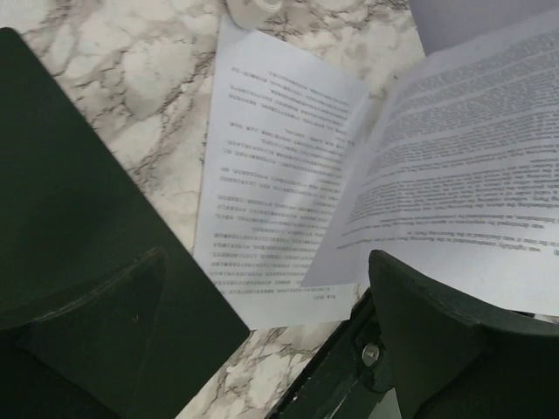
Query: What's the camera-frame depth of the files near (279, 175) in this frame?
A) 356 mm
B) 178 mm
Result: A)
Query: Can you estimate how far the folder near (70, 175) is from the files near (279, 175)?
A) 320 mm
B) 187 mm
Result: B)
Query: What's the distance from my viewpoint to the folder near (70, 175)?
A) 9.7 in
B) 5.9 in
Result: A)
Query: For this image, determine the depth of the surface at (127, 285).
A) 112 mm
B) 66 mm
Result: A)
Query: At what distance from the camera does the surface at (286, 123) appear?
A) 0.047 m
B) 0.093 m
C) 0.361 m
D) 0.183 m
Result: C)
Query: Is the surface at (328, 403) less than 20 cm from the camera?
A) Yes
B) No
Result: B)
